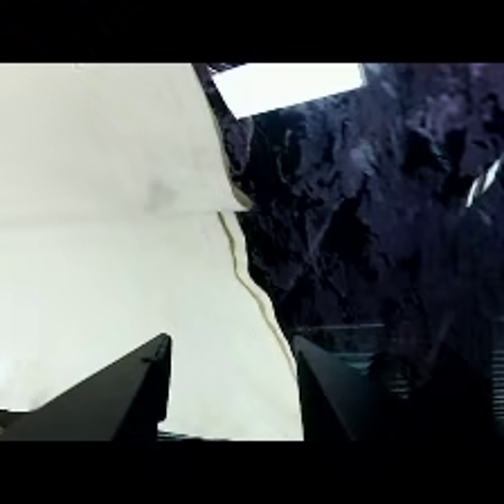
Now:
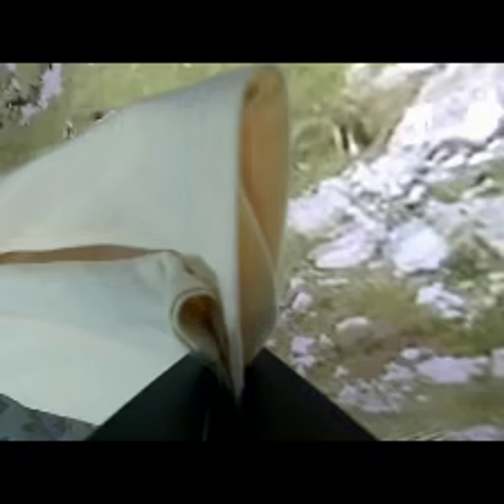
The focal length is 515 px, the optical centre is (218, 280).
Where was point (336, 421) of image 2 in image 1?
on the gripper
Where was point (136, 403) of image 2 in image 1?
on the gripper
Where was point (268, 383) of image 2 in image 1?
on the gripper
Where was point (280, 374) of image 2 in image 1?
on the gripper
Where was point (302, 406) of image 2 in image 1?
on the gripper
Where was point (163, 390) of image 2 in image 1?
on the gripper
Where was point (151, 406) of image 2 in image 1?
on the gripper
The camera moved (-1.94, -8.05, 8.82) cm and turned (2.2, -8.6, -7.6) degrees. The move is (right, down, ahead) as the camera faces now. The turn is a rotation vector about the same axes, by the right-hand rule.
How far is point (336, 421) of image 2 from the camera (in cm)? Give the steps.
In image 1: it moves with the camera, so can't triangulate
Depth: about 12.8 cm
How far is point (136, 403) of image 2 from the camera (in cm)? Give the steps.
In image 1: it moves with the camera, so can't triangulate
Depth: about 13.4 cm
